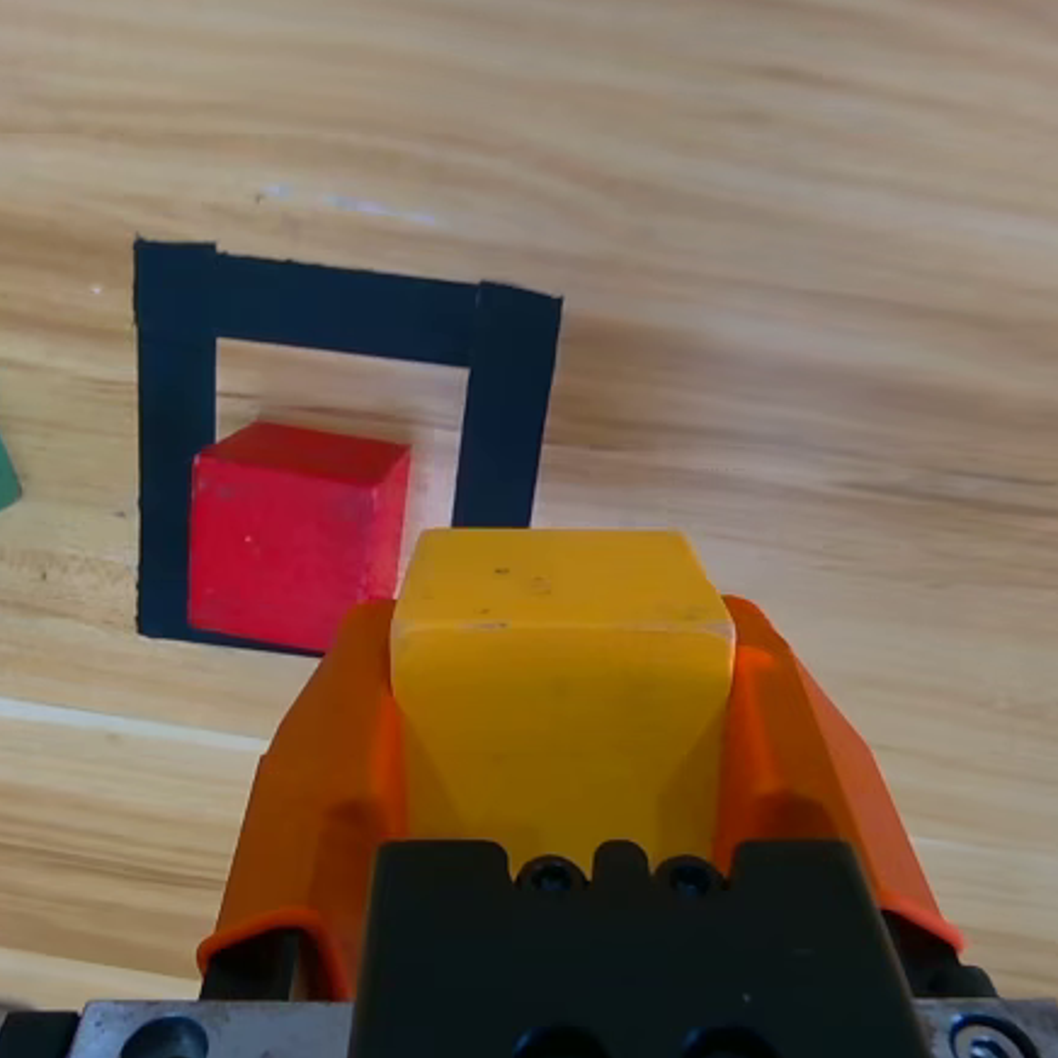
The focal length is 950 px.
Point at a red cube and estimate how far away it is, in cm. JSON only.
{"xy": [299, 510], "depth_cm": 20.0}
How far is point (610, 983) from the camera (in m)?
0.07
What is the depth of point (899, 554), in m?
0.24
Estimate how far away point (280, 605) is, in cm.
20.8
